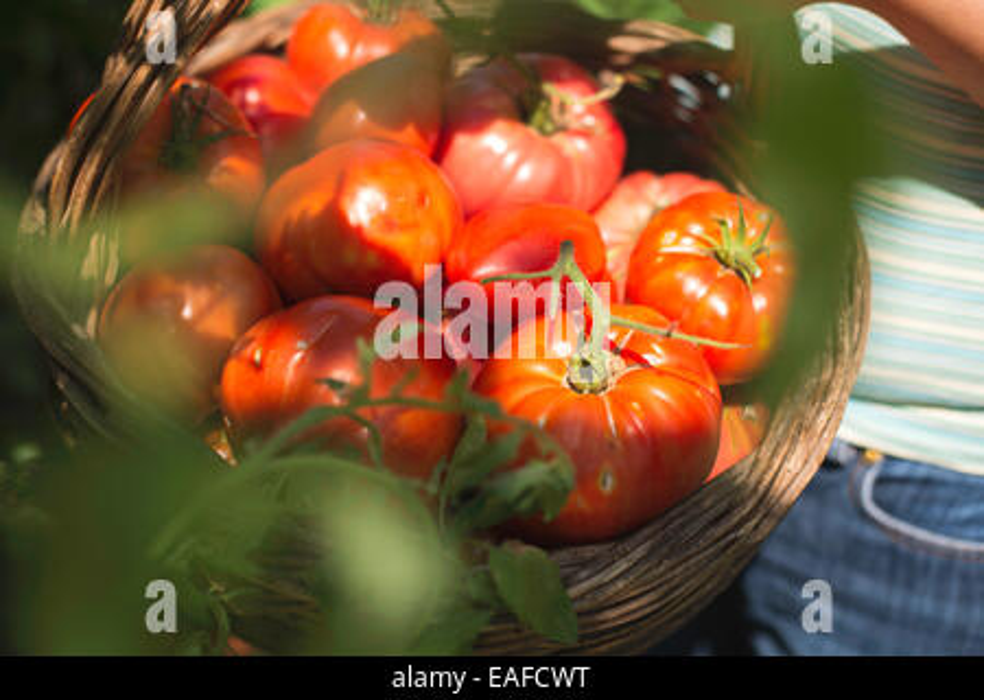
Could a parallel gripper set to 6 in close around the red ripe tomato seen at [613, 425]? Yep
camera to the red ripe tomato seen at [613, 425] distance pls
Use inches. The red ripe tomato seen at [613, 425] lies at roughly 17.3 in from the camera.
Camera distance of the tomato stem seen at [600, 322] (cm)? The tomato stem seen at [600, 322] has a depth from the camera of 44.2 cm.
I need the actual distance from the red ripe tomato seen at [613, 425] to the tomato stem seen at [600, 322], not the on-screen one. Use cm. The distance separating the red ripe tomato seen at [613, 425] and the tomato stem seen at [600, 322] is roughly 3.9 cm.
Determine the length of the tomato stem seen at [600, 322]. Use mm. The estimate for the length of the tomato stem seen at [600, 322] is 94 mm.
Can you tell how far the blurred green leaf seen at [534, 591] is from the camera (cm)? The depth of the blurred green leaf seen at [534, 591] is 38.6 cm.
